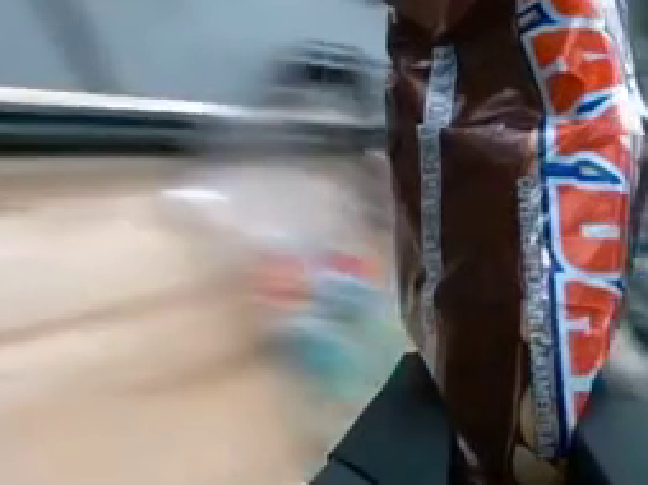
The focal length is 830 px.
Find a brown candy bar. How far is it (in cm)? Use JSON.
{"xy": [516, 105], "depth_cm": 8.6}
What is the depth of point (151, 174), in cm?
47.4
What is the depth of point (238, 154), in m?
0.55
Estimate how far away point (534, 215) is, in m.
0.08
